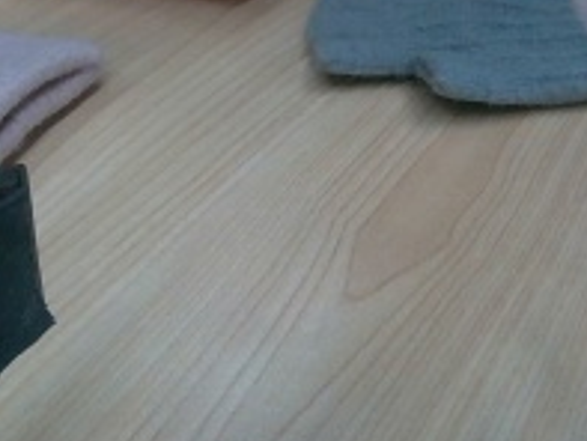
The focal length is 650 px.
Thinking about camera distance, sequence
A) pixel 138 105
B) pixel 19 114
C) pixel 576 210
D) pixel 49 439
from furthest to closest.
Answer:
pixel 138 105 → pixel 19 114 → pixel 576 210 → pixel 49 439

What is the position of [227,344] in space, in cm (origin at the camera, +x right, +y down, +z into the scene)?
(-1.5, 2.9, 15.6)

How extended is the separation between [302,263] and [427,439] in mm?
55

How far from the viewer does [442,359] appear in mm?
150

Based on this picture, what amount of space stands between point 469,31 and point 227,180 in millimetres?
111

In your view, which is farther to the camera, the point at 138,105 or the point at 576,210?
the point at 138,105

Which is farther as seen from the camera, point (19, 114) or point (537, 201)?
point (19, 114)

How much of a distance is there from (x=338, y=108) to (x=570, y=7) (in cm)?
10.4

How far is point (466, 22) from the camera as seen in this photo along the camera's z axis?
0.792 feet

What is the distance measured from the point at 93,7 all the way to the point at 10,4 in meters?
0.04

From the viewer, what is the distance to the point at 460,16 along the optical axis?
246 millimetres

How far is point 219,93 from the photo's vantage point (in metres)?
0.23

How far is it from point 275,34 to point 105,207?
11.4 centimetres

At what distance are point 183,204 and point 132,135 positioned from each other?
4.1 centimetres

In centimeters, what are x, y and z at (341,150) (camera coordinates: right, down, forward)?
(1.5, -2.3, 20.6)

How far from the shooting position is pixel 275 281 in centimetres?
16.9

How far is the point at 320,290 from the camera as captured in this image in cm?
16.6

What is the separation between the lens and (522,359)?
150mm

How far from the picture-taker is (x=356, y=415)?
0.463 feet

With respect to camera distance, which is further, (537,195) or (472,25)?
(472,25)

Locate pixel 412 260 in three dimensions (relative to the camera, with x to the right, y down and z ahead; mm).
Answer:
(31, 10, 172)

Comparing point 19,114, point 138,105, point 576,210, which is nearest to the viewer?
point 576,210

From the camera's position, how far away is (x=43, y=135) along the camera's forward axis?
0.22 meters
